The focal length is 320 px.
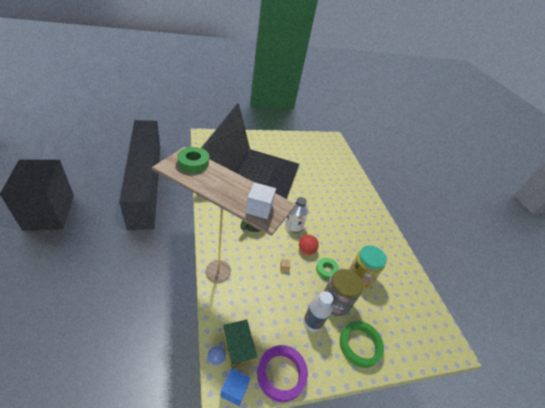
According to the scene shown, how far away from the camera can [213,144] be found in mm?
984

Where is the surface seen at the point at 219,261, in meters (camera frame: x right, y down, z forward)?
(-0.138, 0.149, 0.823)

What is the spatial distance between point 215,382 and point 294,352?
180 millimetres

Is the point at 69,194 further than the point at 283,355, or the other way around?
the point at 69,194

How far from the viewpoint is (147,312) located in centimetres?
162.2

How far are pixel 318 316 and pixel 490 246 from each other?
2.216 metres

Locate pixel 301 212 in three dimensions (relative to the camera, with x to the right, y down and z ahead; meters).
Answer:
(0.087, 0.026, 0.939)

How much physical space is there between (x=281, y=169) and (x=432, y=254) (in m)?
1.543

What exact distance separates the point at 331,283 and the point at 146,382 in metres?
1.109

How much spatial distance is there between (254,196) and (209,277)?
364 mm

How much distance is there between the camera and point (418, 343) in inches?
31.66

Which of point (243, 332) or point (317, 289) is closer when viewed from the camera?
point (243, 332)

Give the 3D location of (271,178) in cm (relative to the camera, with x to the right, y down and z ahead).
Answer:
(-0.5, -9.1, 115.3)

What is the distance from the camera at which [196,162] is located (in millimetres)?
649

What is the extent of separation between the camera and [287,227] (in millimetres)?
994

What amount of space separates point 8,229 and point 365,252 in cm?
202.7

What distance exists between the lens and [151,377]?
1.419 m

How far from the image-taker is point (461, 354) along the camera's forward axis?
0.803 meters

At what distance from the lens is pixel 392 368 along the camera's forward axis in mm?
751

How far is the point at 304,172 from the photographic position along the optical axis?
4.037 feet

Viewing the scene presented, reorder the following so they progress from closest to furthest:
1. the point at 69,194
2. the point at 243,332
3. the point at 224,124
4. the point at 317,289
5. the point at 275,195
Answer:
the point at 275,195 → the point at 243,332 → the point at 317,289 → the point at 224,124 → the point at 69,194

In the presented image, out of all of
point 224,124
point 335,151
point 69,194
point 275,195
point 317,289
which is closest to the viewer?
point 275,195
